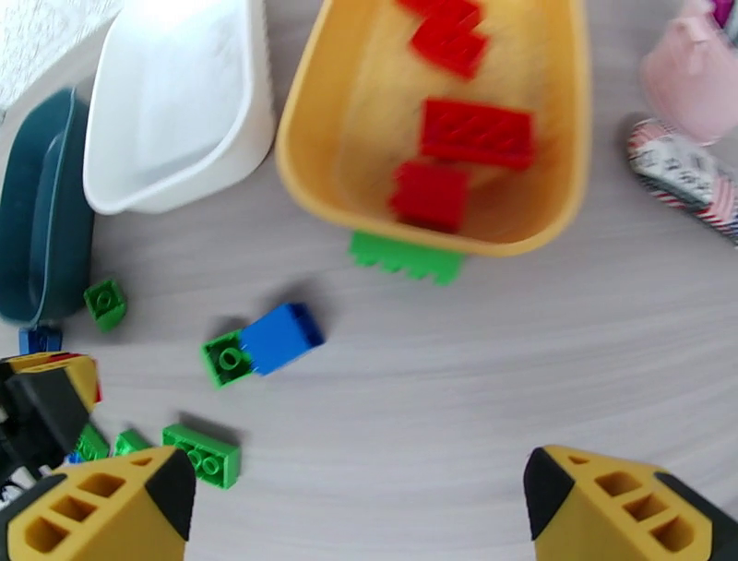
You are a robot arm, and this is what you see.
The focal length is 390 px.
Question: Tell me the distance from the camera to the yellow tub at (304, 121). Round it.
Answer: 0.21 m

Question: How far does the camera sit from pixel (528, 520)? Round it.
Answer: 0.22 m

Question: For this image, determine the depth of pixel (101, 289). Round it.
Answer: 0.28 m

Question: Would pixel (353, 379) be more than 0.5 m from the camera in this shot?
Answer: no

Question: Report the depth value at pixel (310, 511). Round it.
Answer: 0.25 m

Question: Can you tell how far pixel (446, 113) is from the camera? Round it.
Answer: 0.20 m

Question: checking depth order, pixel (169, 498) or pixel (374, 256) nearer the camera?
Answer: pixel (169, 498)

